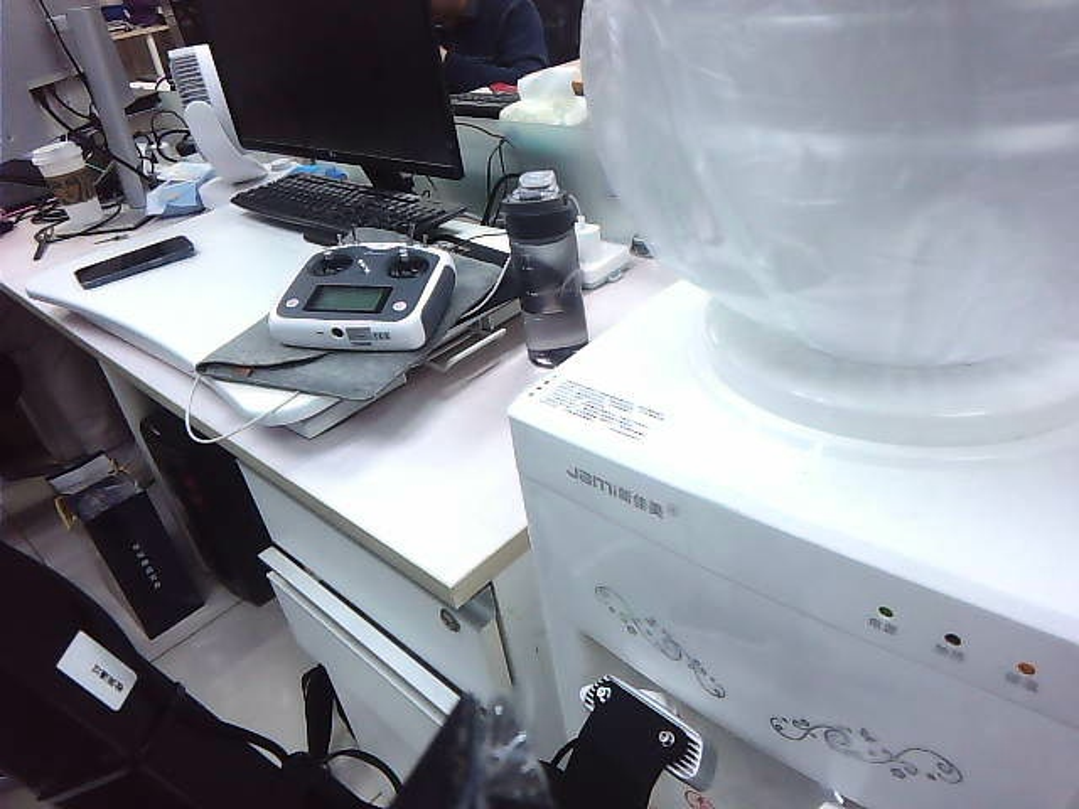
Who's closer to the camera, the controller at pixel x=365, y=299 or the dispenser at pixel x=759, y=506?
dispenser
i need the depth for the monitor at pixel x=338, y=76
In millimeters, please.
1059
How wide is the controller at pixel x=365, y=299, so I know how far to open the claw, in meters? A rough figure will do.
0.17
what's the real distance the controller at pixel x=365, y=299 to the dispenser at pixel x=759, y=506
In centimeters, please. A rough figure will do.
56
